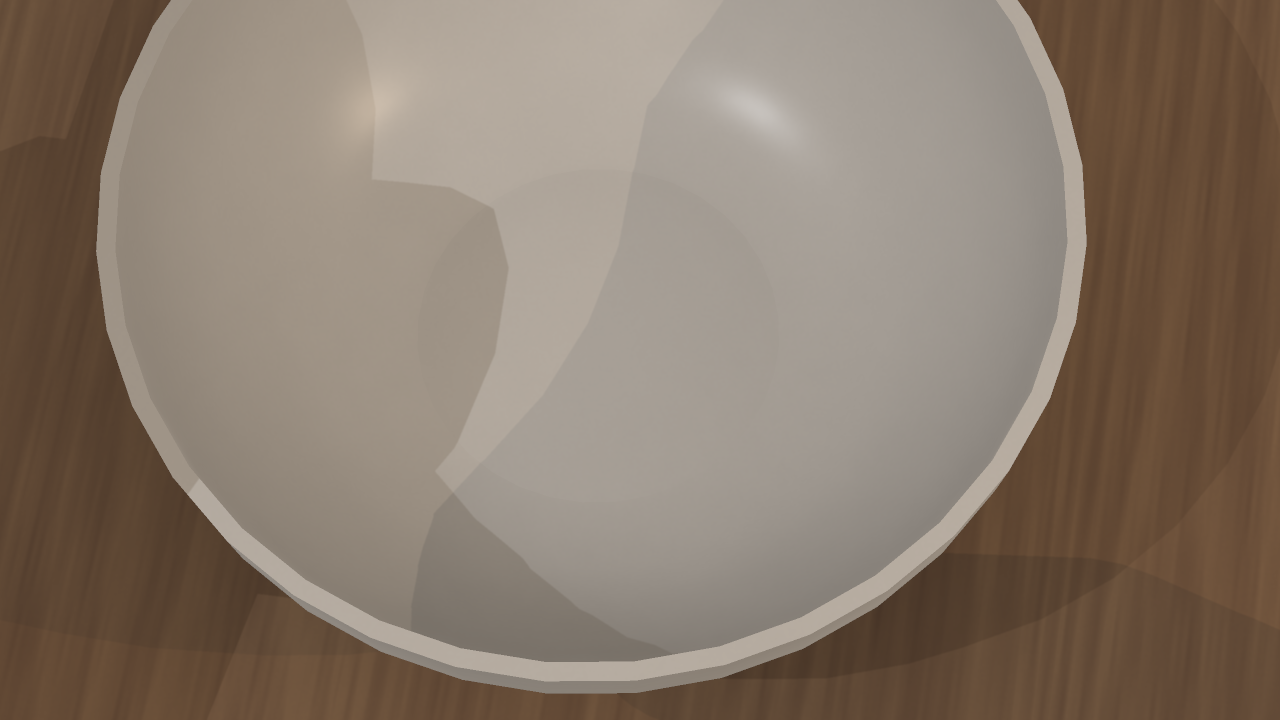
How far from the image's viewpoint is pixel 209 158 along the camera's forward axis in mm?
590

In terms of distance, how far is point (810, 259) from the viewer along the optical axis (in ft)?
1.996

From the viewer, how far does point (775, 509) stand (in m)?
0.589

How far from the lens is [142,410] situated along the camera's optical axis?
546 millimetres

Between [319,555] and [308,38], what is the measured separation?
0.302 feet

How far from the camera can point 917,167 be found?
60.0 cm

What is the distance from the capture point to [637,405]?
0.600 metres

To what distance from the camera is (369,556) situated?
0.576m

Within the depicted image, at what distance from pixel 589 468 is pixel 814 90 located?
0.251 feet

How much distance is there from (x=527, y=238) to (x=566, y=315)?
1.6 cm

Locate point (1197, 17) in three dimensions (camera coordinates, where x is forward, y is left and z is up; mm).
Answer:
(631, -99, 61)

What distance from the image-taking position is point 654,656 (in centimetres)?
55.8

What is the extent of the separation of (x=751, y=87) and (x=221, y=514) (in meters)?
0.132

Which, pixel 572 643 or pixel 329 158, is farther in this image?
pixel 329 158

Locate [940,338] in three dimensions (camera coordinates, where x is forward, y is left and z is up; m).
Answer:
(0.589, -0.050, 0.004)

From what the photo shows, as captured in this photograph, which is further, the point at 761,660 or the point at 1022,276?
the point at 1022,276

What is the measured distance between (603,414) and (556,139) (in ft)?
0.170

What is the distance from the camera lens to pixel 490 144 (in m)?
0.617

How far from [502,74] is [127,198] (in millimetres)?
81

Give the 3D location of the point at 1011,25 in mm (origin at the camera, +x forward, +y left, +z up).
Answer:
(571, -60, 54)
